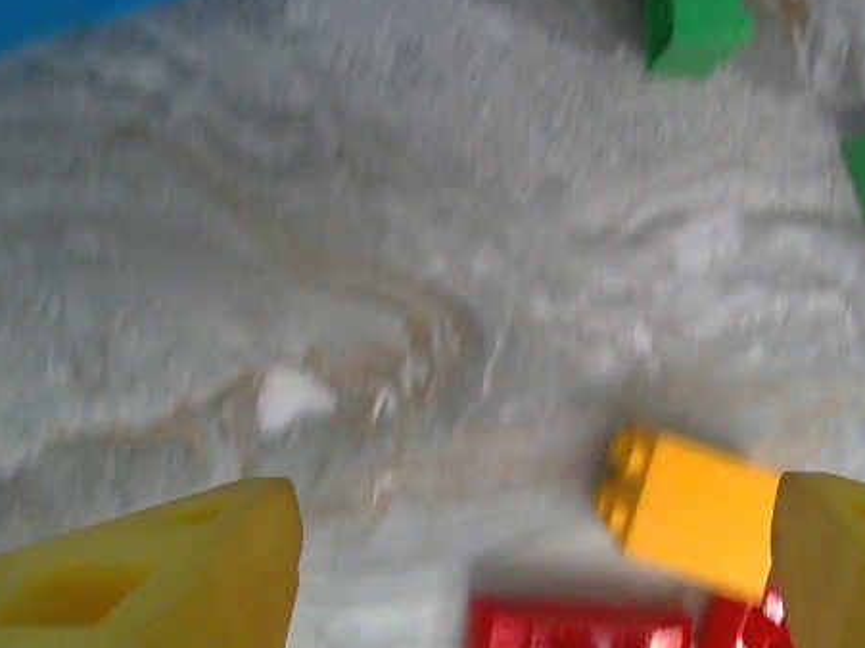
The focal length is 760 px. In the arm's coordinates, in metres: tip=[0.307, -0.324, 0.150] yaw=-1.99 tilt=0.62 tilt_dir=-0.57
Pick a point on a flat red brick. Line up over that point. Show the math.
Flat red brick: pixel (576, 647)
Where the gripper would land: (484, 429)
Error right in the picture ~ 0.024 m
Error up in the picture ~ -0.055 m
Picture right, in the arm's axes = (cos(yaw), sin(yaw)) = (cos(-1.99), sin(-1.99)) = (-0.407, -0.913)
Picture up, in the arm's axes = (-sin(yaw), cos(yaw)) = (0.913, -0.407)
Move = error right * picture right + error up * picture up = 0.024 * (-0.407, -0.913) + (-0.055) * (0.913, -0.407) = (-0.060, 0.000) m
Target = tip + move = (0.307, -0.324) + (-0.060, 0.000) = (0.247, -0.324) m
Length of the move = sqrt((-0.060)**2 + 0.000**2) = 0.060 m
Lined up to begin with (within 0.02 m)? 0.060 >= 0.02, so no
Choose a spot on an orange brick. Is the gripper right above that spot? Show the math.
Orange brick: pixel (691, 510)
Where the gripper would land: (484, 429)
Error right in the picture ~ 0.052 m
Error up in the picture ~ -0.018 m
Picture right, in the arm's axes = (cos(yaw), sin(yaw)) = (cos(-1.99), sin(-1.99)) = (-0.407, -0.913)
Picture up, in the arm's axes = (-sin(yaw), cos(yaw)) = (0.913, -0.407)
Move = error right * picture right + error up * picture up = 0.052 * (-0.407, -0.913) + (-0.018) * (0.913, -0.407) = (-0.038, -0.040) m
Target = tip + move = (0.307, -0.324) + (-0.038, -0.040) = (0.269, -0.364) m
Length of the move = sqrt((-0.038)**2 + (-0.040)**2) = 0.055 m
Lined up (within 0.02 m)? 0.055 >= 0.02, so no
